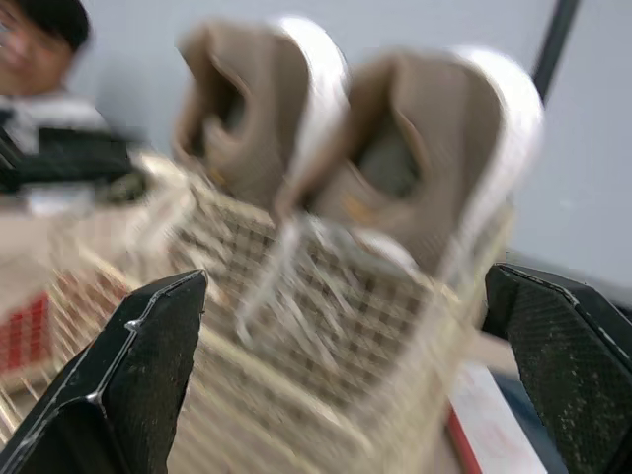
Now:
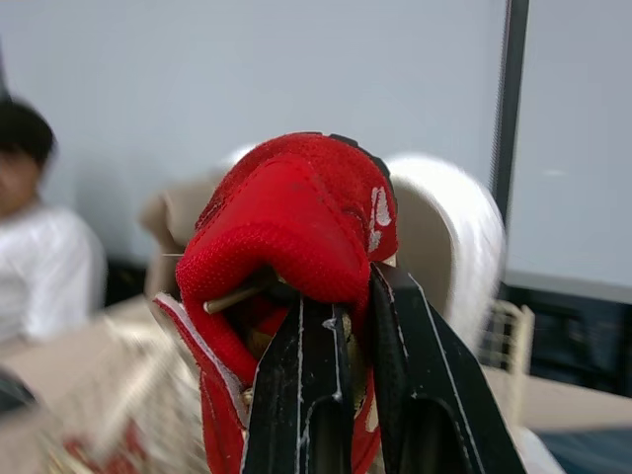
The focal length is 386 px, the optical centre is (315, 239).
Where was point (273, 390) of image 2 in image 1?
on the gripper
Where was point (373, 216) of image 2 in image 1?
moved
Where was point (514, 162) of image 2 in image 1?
hidden
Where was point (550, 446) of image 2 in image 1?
[499, 380]
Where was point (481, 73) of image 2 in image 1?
[522, 47]
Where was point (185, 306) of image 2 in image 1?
on the gripper
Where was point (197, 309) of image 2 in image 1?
on the gripper
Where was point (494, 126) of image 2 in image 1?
hidden
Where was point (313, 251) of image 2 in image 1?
moved
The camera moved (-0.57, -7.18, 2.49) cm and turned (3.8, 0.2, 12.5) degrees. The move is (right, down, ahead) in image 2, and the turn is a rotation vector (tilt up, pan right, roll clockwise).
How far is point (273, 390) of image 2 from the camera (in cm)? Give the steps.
In image 1: it moves with the camera, so can't triangulate
Estimated depth ~ 6.0 cm
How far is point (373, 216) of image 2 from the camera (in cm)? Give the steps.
In image 1: it moved, so can't triangulate
Estimated depth ~ 9.9 cm
